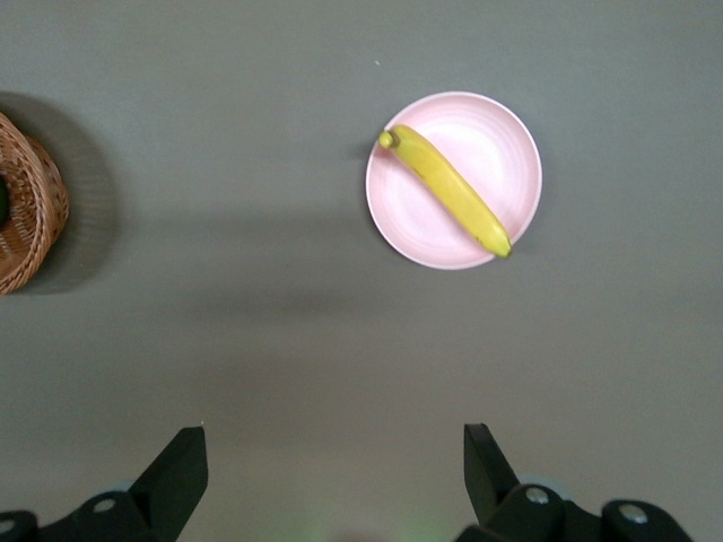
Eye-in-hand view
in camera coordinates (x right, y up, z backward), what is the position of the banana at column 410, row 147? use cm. [5.0, 13.5, -46.9]
